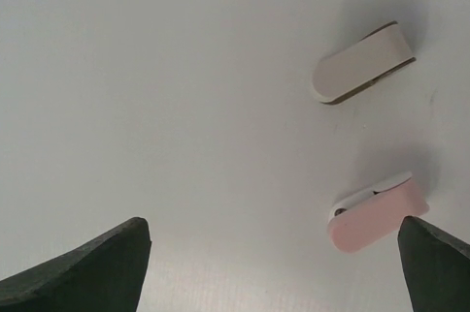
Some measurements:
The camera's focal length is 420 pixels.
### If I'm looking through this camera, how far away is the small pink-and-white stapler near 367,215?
25.2 centimeters

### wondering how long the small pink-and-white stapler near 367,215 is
6.2 centimeters

